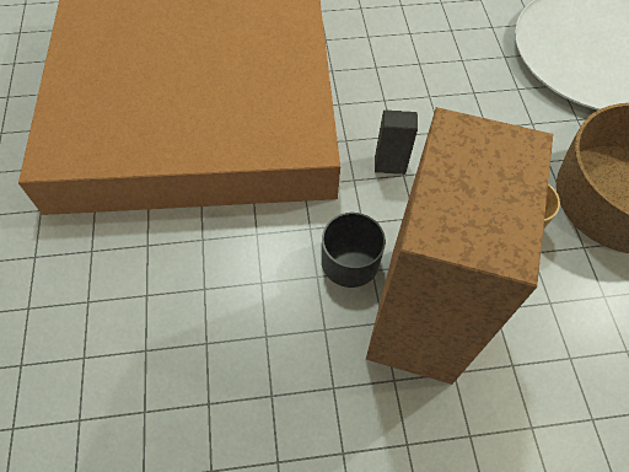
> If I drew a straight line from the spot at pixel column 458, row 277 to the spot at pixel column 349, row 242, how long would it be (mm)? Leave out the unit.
184
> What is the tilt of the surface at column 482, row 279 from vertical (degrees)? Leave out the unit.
1
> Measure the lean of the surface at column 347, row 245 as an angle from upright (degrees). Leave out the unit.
90
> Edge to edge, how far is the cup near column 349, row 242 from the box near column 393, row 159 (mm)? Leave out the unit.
64
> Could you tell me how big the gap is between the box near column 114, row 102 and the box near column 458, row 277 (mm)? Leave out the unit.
63
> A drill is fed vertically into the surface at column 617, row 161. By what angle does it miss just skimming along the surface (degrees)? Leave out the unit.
90
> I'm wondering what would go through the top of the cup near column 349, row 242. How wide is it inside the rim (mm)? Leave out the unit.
43
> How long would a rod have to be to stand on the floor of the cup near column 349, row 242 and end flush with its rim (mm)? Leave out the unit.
31
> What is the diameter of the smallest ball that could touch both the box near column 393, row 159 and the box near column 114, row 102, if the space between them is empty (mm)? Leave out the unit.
34
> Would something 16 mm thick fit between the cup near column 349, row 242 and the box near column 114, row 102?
Yes.
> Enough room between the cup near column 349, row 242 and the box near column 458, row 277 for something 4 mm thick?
Yes.
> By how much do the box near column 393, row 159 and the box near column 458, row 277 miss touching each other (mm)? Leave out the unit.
74
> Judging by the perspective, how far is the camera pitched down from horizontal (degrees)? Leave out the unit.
60
